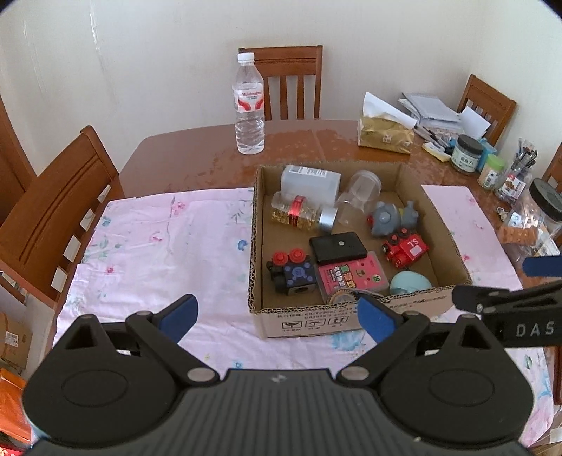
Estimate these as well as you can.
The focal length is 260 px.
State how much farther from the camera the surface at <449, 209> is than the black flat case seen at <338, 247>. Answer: 9.0 centimeters
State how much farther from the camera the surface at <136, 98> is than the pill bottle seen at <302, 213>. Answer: 73.3 centimeters
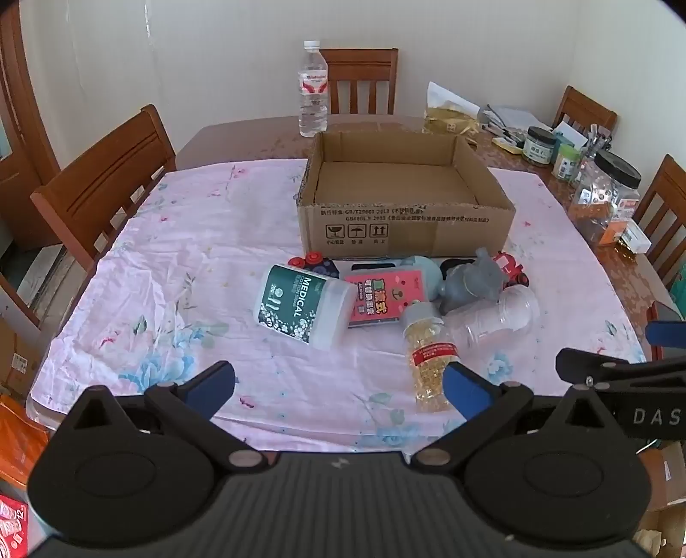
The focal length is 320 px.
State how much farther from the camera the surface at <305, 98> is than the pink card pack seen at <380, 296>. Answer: 26.7 centimeters
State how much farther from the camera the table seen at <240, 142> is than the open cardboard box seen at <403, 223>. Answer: 30.9 centimeters
